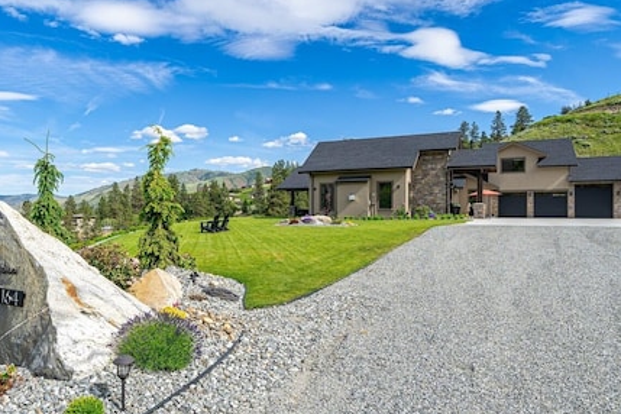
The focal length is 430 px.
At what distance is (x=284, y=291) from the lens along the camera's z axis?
1059 centimetres

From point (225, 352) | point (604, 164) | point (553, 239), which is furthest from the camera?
point (604, 164)

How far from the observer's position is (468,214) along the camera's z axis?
32.5m

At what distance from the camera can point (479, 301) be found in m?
9.68

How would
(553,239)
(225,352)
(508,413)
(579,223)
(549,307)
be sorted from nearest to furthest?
(508,413)
(225,352)
(549,307)
(553,239)
(579,223)

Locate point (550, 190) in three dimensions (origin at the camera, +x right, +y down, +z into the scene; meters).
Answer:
(18.21, -1.19, 34.63)

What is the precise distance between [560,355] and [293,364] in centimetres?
419

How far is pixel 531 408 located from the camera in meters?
5.46

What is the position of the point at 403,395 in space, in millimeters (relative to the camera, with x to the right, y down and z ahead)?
(1224, 2546, 5806)

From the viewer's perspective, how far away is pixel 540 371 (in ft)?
21.2

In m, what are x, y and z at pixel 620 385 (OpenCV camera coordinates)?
(4.09, 2.39, 6.00)

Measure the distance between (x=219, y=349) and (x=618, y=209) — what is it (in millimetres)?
35100

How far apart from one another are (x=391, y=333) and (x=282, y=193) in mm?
35270

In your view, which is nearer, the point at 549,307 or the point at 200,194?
the point at 549,307

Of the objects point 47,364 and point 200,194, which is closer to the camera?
point 47,364

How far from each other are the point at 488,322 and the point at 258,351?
4487mm

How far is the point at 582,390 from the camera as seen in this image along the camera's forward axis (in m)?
5.90

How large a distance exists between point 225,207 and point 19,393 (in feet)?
128

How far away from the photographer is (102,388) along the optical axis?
5234 millimetres

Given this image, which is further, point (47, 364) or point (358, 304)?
point (358, 304)

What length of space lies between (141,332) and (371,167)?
2601cm

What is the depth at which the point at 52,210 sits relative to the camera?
10.1 metres

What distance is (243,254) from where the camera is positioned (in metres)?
15.4
